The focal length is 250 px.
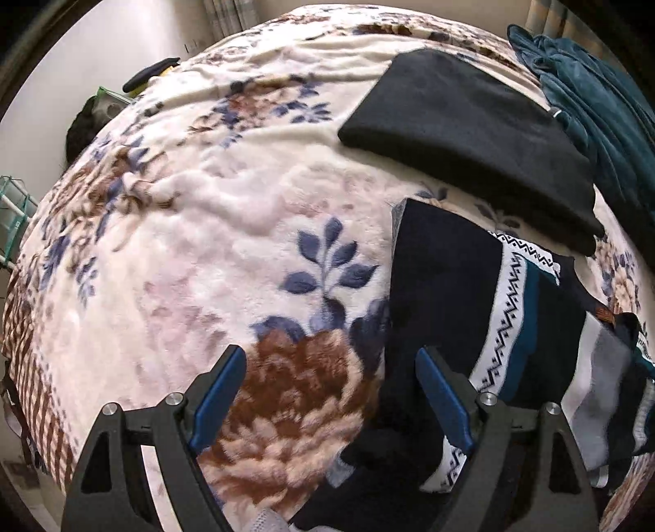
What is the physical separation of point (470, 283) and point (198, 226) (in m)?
0.222

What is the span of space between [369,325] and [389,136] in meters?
0.174

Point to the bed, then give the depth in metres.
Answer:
(213, 228), 0.198 metres

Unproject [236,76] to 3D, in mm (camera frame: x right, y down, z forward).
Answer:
(-160, -338, 294)

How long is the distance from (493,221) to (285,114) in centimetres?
26.0

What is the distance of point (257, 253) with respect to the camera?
19.1 cm

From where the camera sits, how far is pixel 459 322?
0.140 m

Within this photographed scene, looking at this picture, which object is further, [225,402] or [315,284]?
[315,284]

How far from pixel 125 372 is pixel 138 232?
5.53 inches

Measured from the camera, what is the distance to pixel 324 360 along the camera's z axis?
0.531 feet

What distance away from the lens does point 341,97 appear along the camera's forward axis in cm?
26.5

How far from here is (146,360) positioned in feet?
0.517

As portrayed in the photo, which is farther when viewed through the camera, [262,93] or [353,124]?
[262,93]

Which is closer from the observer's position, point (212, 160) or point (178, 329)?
point (178, 329)

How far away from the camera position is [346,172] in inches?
8.57

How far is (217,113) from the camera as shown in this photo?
0.862 ft

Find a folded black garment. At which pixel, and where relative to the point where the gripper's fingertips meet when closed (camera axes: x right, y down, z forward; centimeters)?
(470, 135), offset (14.4, -18.2, 6.7)

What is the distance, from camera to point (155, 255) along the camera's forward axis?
7.49 inches

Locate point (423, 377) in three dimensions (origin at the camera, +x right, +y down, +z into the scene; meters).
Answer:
(0.044, 0.047, 0.106)
